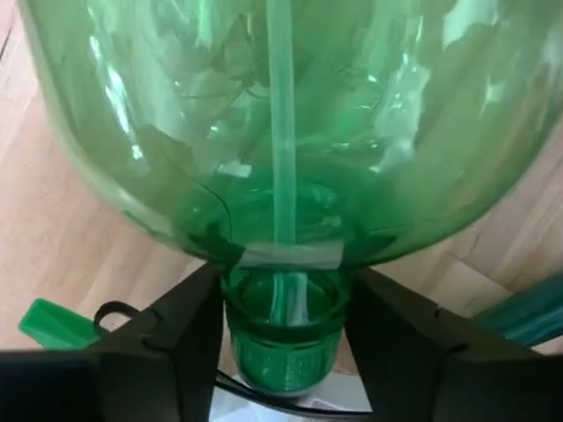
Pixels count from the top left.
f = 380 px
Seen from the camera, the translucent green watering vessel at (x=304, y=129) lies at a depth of 10.8cm.
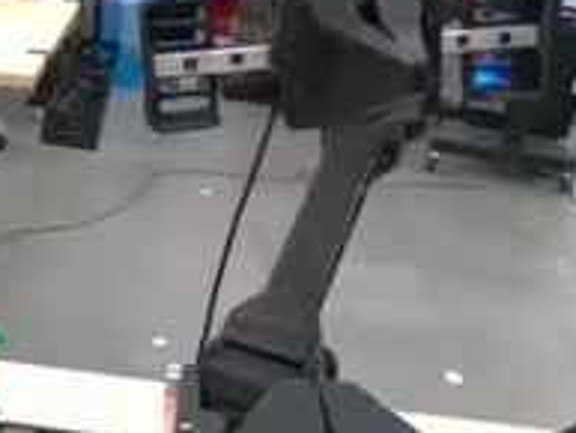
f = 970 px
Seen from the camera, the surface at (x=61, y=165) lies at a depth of 350.3cm.
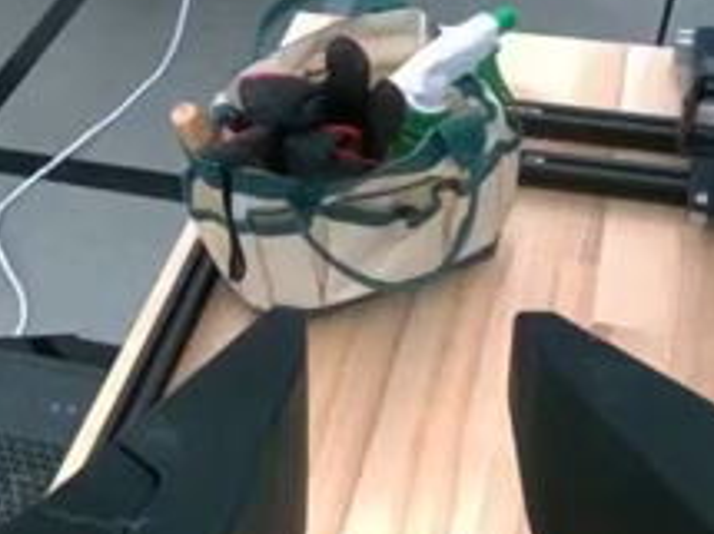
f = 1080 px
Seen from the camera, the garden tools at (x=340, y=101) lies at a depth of 60.0cm.
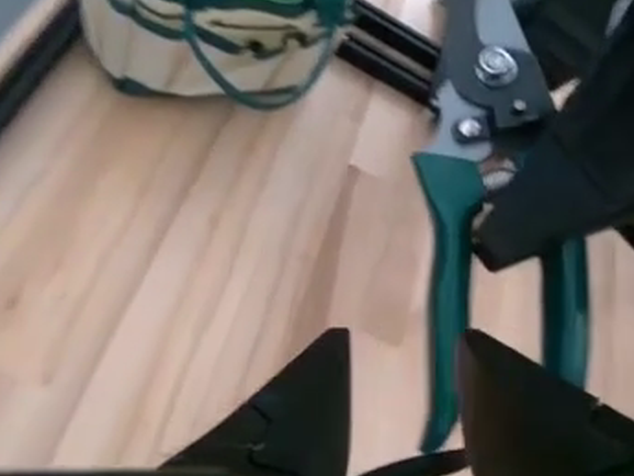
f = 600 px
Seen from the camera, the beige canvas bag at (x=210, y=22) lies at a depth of 40.5cm.
